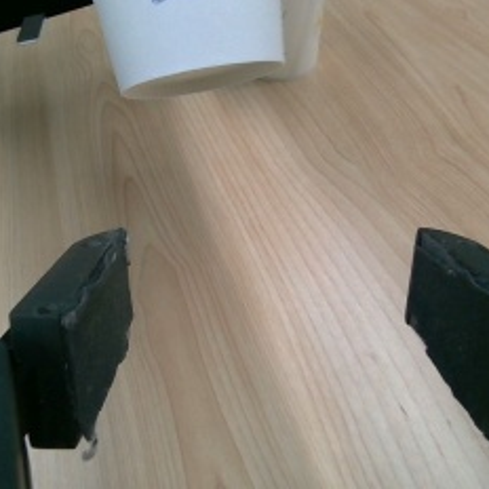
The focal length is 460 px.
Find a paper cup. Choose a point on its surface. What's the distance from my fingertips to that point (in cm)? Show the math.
Where the fingertips would meet: at (269, 262), depth ≈ 11.2 cm
Paper cup: at (192, 32), depth ≈ 11.8 cm
Forward = object depth - fingertip depth = 11.8 - 11.2 = 0.6 cm
Right of the fingertips ≈ -1.9 cm
Down from the fingertips ≈ -5.9 cm
Distance = sqrt(forward^2 + right^2 + down^2) = sqrt(0.6^2 + (-1.9)^2 + (-5.9)^2) = 6.2 cm
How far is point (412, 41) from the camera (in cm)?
34.1
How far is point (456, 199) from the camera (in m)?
0.247
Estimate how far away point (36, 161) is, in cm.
31.7
